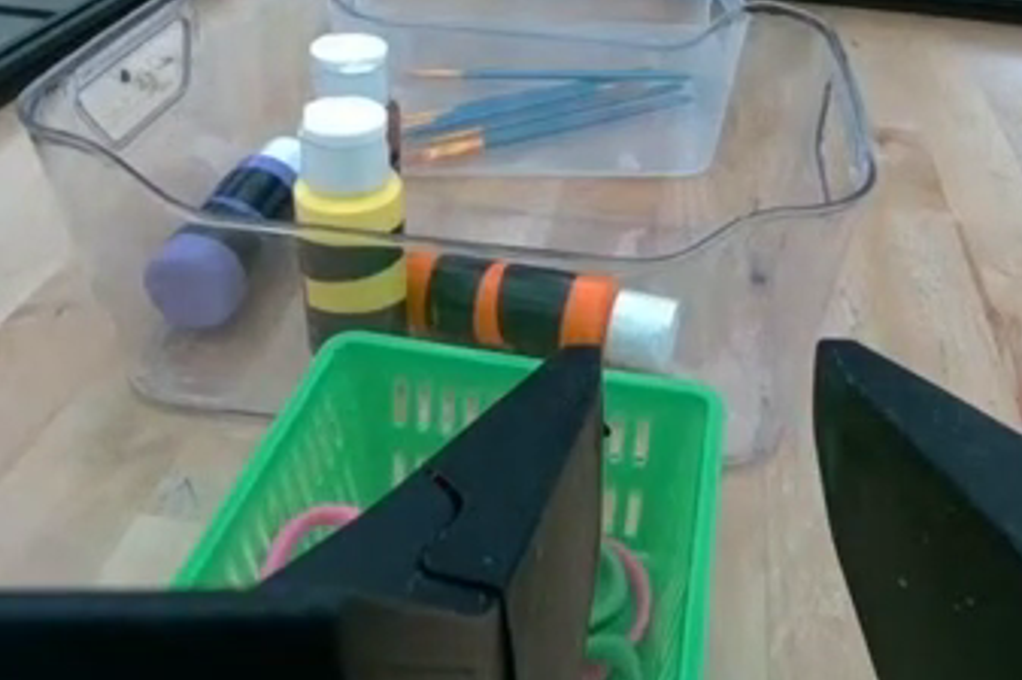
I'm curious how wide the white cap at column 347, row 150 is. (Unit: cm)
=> 2.4 cm
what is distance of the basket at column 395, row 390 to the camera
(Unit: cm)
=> 28.0 cm
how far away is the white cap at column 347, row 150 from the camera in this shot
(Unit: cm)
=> 29.5 cm
